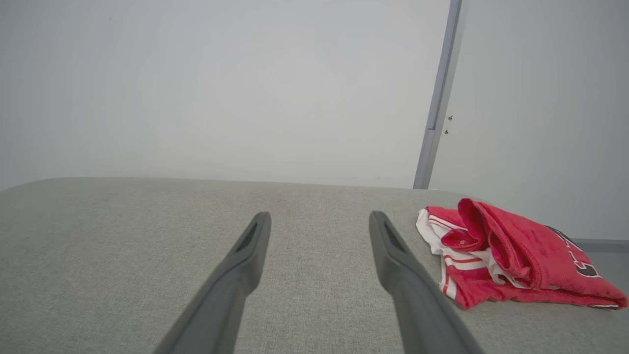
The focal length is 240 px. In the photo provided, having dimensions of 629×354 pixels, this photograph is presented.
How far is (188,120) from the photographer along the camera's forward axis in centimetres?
63.4

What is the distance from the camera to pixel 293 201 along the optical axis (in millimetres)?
416

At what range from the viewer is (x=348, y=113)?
0.617m

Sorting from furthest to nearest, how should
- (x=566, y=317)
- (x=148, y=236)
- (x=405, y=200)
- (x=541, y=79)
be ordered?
(x=541, y=79), (x=405, y=200), (x=148, y=236), (x=566, y=317)

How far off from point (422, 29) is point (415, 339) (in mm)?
642

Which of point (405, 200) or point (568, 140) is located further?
point (568, 140)

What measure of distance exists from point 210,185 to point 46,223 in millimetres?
249

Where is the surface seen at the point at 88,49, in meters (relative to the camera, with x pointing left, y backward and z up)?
(0.552, -0.564, 0.308)

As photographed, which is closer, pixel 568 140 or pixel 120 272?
pixel 120 272

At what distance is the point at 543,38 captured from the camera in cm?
56.3

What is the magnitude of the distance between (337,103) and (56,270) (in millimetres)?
576

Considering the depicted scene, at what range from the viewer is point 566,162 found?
688 millimetres

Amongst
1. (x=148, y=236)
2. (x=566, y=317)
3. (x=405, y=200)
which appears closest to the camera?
(x=566, y=317)

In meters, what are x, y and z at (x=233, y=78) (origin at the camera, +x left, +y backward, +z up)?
(0.197, -0.589, 0.238)

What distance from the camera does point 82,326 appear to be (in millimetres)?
219

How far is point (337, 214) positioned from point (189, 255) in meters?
0.213

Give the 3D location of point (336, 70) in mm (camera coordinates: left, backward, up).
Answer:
(-53, -576, 251)

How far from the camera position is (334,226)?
35.3cm

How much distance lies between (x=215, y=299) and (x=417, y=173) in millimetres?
703

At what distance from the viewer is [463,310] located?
23.7 centimetres

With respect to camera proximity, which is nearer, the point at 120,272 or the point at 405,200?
the point at 120,272

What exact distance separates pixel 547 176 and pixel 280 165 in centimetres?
79.6

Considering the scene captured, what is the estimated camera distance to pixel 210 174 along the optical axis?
2.283 ft
